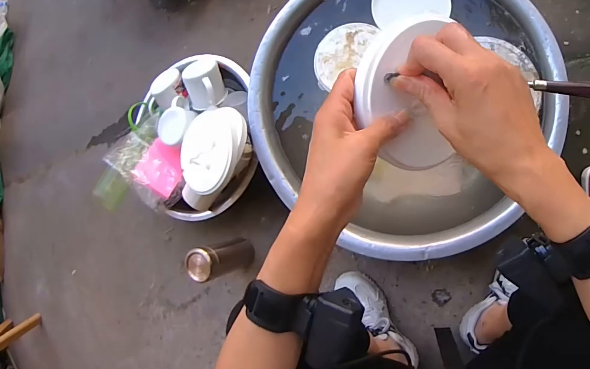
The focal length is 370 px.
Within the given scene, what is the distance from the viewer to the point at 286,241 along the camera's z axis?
27.7 centimetres

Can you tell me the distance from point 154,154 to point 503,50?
0.699 m

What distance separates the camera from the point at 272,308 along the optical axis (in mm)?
277

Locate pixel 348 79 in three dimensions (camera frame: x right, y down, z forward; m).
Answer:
(0.041, -0.086, 0.294)

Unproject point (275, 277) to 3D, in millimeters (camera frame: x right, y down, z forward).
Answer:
(-17, 71, 282)

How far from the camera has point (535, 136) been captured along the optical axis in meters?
0.213

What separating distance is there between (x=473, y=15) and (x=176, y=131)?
1.938 ft

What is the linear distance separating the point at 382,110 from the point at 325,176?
80 mm

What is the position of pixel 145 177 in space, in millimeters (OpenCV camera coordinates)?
(-304, -11, 702)

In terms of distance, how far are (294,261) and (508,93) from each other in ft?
0.644

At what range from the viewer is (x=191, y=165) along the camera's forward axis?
2.197ft

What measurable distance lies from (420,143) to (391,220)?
0.414 metres

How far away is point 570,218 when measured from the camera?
0.194 metres

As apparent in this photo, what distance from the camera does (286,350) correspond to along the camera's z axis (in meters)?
0.291

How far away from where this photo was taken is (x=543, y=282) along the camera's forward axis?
0.232m

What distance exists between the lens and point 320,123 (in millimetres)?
288

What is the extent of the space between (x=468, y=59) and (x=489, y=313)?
0.501m

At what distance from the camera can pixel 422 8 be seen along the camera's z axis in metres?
0.584
